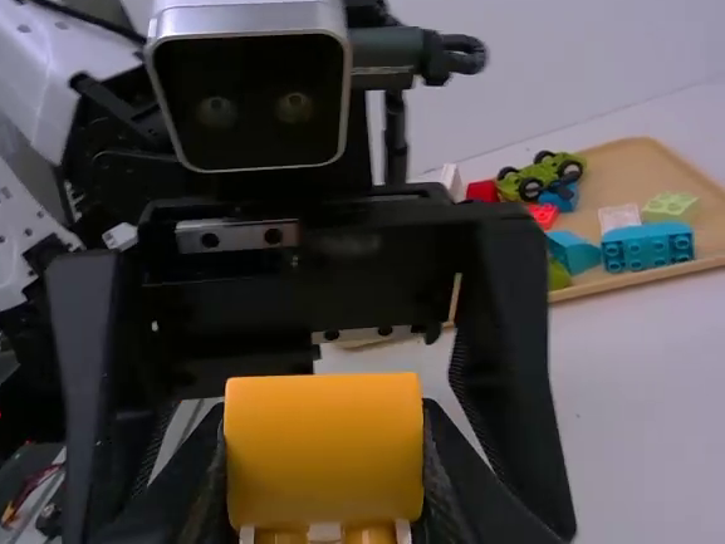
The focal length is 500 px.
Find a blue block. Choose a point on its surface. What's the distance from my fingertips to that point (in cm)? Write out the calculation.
Where the fingertips would meet: pixel (328, 428), depth: about 9.5 cm
Blue block: pixel (648, 248), depth: about 38.8 cm
Forward = object depth - fingertip depth = 38.8 - 9.5 = 29.3 cm
Right of the fingertips: about 25.7 cm
Down from the fingertips: about -3.5 cm
Distance = sqrt(forward^2 + right^2 + down^2) = sqrt(29.3^2 + 25.7^2 + (-3.5)^2) = 39.1 cm
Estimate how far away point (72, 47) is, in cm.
23.8
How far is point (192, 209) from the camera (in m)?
0.15
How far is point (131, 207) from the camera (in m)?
0.24
